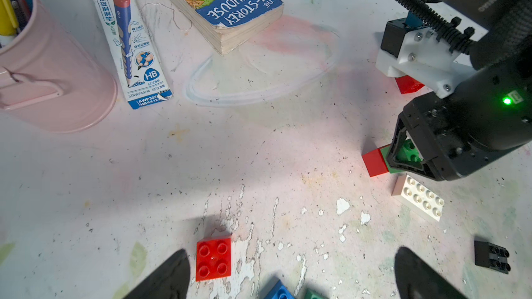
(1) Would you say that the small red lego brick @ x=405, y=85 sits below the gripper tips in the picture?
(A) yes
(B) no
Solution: B
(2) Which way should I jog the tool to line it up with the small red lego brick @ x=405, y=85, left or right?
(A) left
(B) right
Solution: B
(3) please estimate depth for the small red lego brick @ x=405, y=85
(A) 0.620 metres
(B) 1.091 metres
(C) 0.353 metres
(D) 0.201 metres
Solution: C
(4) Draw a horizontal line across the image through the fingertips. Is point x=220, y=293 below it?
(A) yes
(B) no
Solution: A
